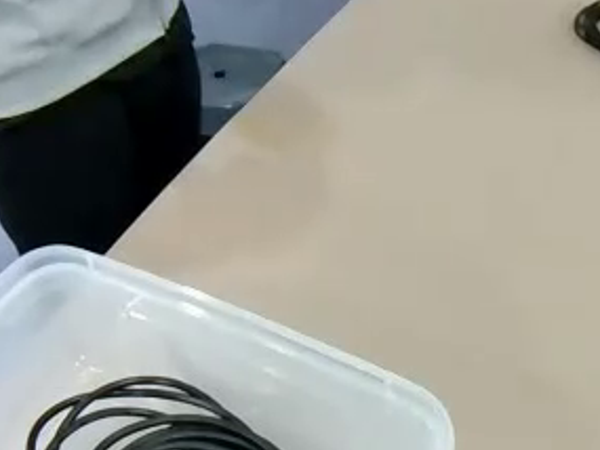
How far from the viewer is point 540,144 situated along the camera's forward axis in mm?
765

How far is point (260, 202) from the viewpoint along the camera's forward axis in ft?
2.37

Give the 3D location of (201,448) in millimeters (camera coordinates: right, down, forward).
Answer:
(-64, 140, 467)

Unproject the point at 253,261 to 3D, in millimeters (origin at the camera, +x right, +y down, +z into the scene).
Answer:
(-41, 32, 664)

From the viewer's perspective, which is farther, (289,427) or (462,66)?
(462,66)

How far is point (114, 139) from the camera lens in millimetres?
927

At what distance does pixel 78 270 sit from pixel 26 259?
41 millimetres

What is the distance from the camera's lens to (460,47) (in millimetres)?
915

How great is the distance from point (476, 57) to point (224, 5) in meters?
2.27

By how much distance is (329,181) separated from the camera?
2.417 feet

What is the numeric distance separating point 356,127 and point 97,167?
33.2 cm

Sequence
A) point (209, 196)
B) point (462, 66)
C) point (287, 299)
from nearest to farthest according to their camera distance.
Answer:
point (287, 299) < point (209, 196) < point (462, 66)

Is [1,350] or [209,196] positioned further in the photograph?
[209,196]

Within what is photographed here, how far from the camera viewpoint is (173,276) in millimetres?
658

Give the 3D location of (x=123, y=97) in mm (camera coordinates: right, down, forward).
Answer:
(-221, -160, 932)

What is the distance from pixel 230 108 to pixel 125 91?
30.24 inches

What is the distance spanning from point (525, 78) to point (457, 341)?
1.328 ft

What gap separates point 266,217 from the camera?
0.71 m

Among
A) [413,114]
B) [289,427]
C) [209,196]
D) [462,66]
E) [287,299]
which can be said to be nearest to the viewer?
[289,427]

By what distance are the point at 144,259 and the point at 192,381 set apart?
0.575ft

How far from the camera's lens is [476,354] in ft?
1.89

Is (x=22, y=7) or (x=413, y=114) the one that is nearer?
(x=22, y=7)

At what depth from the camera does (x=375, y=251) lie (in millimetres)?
663
